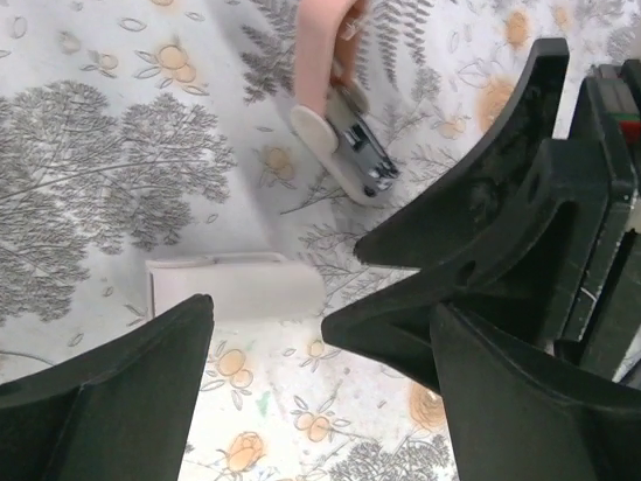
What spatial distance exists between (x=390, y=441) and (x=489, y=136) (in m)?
0.17

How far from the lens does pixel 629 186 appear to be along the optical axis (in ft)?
0.30

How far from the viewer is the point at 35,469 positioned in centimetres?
6.1

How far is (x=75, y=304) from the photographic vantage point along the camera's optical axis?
0.573 ft

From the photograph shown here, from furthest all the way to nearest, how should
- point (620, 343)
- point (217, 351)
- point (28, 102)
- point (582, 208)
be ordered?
1. point (217, 351)
2. point (28, 102)
3. point (620, 343)
4. point (582, 208)

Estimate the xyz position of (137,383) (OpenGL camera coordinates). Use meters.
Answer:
(-0.038, -0.029, -0.093)

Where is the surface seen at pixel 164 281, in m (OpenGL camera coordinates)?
(-0.056, -0.015, -0.164)

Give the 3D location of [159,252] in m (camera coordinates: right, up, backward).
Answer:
(-0.066, -0.005, -0.188)

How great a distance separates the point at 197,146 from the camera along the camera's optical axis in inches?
7.60

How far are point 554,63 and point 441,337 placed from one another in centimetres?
9.8

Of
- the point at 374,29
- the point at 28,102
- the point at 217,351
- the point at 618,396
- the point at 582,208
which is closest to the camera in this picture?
the point at 618,396

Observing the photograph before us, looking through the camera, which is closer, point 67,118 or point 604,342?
point 604,342

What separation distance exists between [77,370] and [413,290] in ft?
0.33

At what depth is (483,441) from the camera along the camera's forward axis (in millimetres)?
97

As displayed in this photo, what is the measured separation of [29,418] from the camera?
0.197ft

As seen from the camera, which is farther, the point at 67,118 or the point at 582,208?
the point at 67,118

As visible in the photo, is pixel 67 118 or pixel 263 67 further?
pixel 263 67

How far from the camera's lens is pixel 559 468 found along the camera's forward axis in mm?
65

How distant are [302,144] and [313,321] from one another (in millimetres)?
86

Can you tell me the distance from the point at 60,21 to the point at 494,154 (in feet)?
0.55

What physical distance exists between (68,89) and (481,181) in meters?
0.16

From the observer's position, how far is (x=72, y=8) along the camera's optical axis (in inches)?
6.68

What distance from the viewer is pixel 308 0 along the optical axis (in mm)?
148
